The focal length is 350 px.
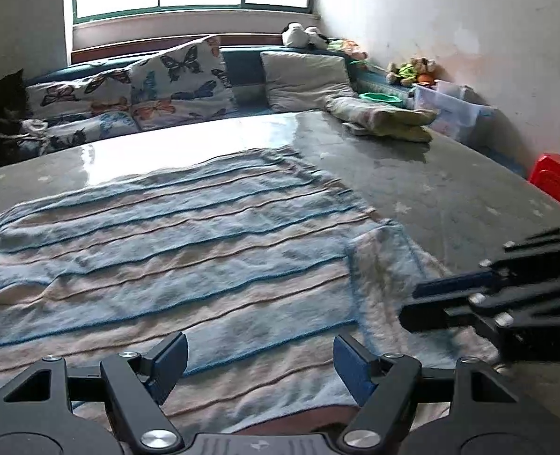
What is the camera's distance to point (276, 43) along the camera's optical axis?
95.33 inches

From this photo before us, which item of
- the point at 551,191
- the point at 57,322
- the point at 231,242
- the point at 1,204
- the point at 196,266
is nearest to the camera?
the point at 57,322

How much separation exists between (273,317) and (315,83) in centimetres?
213.2

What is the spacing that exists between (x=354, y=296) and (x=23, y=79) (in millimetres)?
2155

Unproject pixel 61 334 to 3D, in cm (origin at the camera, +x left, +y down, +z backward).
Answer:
(15.1, 7.2, -19.9)

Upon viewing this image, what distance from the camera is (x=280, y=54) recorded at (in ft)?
6.66

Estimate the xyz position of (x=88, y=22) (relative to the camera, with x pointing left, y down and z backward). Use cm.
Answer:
(136.2, -154.3, -195.3)

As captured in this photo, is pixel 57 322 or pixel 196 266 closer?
pixel 57 322

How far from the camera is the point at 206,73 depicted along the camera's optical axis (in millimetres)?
1822

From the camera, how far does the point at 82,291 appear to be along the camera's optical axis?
239 mm

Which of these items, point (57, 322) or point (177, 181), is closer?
point (57, 322)

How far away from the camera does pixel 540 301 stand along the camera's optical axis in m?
0.12

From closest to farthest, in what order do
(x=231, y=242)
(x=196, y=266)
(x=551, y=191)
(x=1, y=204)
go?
(x=196, y=266)
(x=231, y=242)
(x=1, y=204)
(x=551, y=191)

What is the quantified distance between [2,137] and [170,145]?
1.21 metres

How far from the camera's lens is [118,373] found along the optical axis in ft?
0.27

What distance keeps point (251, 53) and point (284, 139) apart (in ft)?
5.68

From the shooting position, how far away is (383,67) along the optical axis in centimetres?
232.4

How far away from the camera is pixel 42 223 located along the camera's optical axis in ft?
1.02

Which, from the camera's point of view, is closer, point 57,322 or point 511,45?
point 57,322

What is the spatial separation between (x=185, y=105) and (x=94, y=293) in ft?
5.70

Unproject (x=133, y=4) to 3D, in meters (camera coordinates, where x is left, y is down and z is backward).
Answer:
(1.104, -1.773, -2.154)

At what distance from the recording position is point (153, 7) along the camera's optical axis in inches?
88.02

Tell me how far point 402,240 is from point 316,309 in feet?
0.35
